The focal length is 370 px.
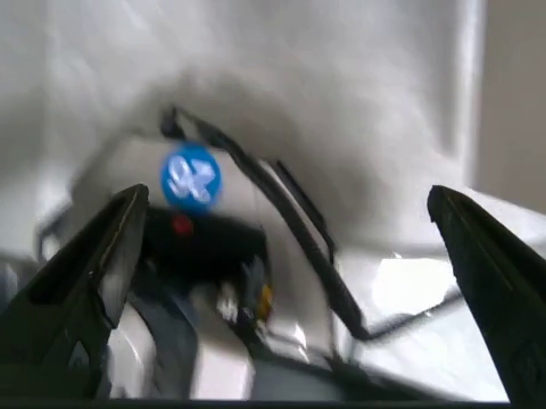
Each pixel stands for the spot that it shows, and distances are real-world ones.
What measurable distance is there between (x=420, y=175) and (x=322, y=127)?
0.205 meters

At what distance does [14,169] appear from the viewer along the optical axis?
79.3 cm

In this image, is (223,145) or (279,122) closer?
(223,145)

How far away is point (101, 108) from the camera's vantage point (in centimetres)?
82.5

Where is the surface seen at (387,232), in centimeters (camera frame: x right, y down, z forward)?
(22.5, 5.5, 73.6)

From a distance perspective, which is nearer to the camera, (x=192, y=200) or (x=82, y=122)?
(x=192, y=200)

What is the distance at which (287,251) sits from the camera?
0.535 meters

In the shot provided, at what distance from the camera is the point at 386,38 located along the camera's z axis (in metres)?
0.650

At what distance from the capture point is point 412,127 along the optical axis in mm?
689

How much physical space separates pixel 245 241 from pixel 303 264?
0.294 feet

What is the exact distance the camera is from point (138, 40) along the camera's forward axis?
0.768m

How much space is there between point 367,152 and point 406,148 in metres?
0.070

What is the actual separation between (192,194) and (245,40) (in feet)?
1.162

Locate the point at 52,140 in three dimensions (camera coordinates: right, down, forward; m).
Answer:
(-0.525, -0.154, 0.866)

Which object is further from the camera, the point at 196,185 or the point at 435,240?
the point at 435,240

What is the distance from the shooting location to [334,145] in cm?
72.1

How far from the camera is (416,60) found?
2.158 ft

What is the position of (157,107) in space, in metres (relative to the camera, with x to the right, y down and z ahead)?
(-0.249, -0.209, 0.790)

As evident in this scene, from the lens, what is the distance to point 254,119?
0.743 metres

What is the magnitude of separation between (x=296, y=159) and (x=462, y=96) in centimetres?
31.7

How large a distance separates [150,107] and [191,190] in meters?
0.356
